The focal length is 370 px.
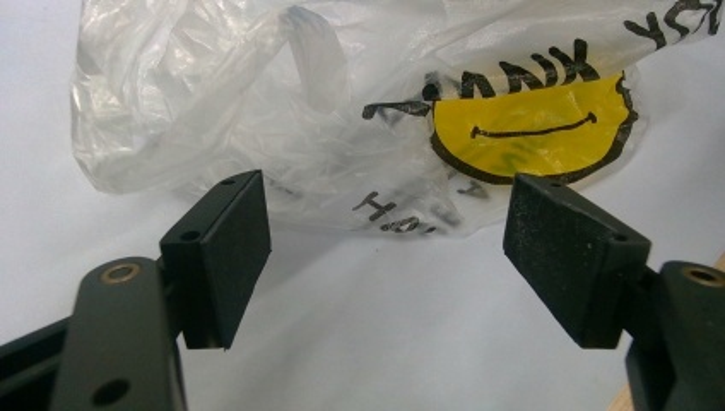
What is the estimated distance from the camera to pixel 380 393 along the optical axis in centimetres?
13.3

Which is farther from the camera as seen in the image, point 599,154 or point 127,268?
point 599,154

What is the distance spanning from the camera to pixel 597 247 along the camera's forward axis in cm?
7.5

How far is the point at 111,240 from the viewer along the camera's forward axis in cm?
15.6

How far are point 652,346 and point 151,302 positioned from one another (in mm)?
90

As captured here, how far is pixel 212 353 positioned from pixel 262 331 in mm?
19

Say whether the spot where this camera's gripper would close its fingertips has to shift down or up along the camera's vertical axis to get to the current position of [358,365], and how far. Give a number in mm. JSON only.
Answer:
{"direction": "down", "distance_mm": 52}

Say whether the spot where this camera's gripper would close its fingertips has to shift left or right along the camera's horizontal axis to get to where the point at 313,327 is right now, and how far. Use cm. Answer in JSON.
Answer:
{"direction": "left", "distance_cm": 2.8}

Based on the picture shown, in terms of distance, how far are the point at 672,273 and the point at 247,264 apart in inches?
3.58

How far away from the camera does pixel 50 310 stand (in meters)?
0.138

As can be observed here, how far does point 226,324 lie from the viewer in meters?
0.080

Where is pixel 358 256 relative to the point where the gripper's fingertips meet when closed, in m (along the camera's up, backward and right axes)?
(-0.014, -0.048, -0.011)

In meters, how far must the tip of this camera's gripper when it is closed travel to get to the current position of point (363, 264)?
0.051

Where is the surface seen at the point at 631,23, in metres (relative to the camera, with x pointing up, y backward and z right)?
(0.080, -0.162, 0.118)

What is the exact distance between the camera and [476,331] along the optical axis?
0.488 feet

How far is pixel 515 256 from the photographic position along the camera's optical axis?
107 mm

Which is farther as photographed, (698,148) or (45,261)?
(698,148)

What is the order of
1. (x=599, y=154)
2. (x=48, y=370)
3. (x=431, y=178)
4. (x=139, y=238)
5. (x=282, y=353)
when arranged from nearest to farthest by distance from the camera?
(x=48, y=370) < (x=282, y=353) < (x=139, y=238) < (x=431, y=178) < (x=599, y=154)

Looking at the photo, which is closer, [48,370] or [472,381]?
[48,370]

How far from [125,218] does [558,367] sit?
19.1cm

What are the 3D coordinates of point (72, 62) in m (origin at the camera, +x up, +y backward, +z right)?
(0.083, -0.213, -0.168)

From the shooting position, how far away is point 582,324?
8.0cm

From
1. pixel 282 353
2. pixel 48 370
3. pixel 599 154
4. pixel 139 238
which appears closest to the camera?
pixel 48 370

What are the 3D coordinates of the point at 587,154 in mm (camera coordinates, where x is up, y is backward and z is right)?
(28, -206, 126)

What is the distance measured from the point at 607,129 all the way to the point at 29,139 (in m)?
0.310

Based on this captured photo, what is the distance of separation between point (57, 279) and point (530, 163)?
0.220m

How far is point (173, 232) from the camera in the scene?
0.075 meters
